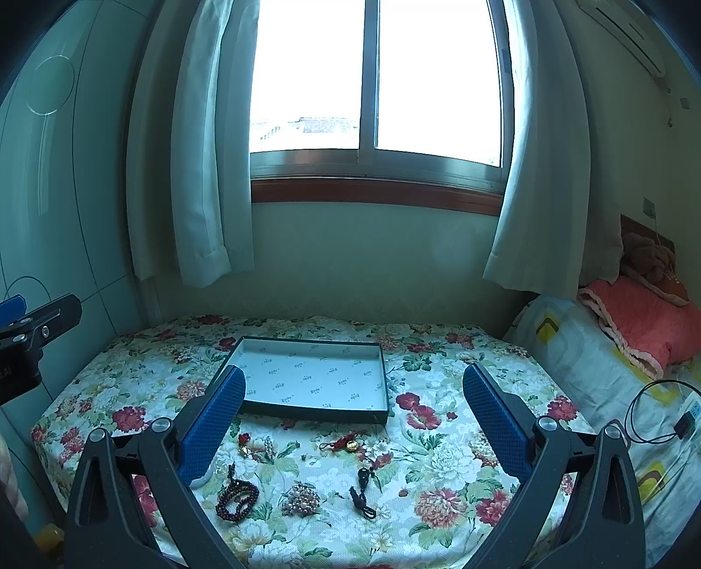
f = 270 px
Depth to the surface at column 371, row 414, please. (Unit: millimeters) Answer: 409 mm.
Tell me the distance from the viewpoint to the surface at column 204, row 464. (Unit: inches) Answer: 2.8 in.
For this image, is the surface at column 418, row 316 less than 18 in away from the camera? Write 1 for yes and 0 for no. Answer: 0
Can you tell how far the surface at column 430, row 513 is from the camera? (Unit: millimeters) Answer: 255 mm.
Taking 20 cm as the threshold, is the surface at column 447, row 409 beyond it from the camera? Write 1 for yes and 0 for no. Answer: 1
